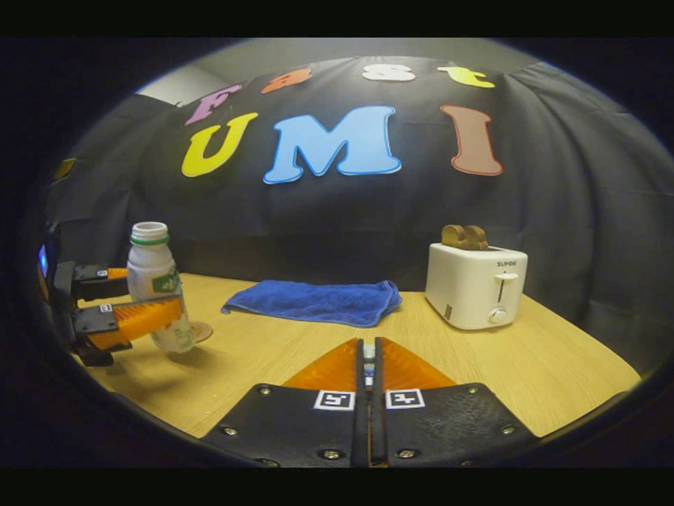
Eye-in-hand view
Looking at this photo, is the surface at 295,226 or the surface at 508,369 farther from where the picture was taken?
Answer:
The surface at 295,226
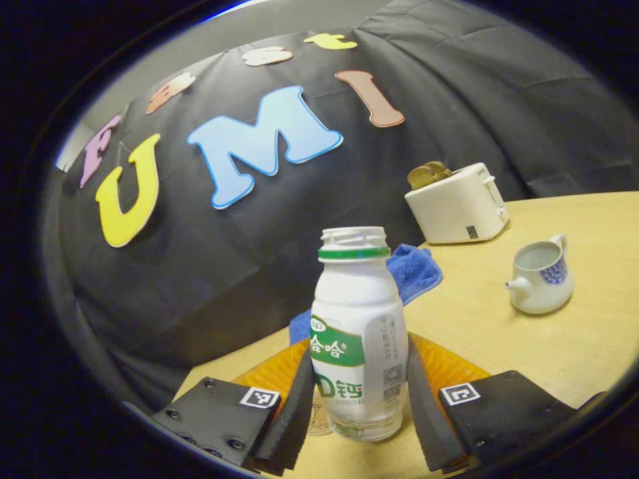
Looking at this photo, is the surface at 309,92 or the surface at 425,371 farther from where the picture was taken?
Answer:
The surface at 309,92
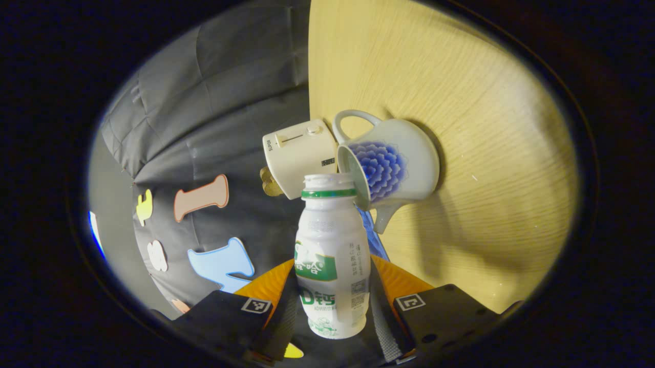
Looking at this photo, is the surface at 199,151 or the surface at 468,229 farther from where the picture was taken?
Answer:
The surface at 199,151
